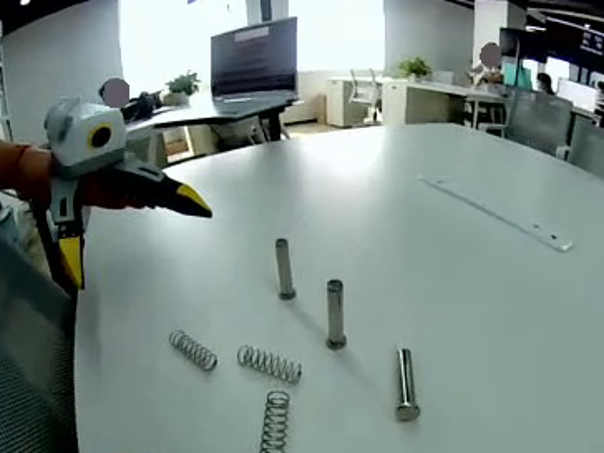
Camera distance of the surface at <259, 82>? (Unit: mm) Measured from the camera, the surface at <259, 82> is 1009 millimetres away.
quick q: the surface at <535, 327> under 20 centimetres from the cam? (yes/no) No.
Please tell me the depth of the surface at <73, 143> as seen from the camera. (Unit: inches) The surface at <73, 143> lies at roughly 10.6 inches from the camera.
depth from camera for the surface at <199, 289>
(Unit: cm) Along the camera's viewing axis, the surface at <199, 289> is 35.4 centimetres out.
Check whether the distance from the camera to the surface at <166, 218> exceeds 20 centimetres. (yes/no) Yes.
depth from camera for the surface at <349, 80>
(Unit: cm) Measured from the camera, the surface at <349, 80> is 446.1 centimetres away.
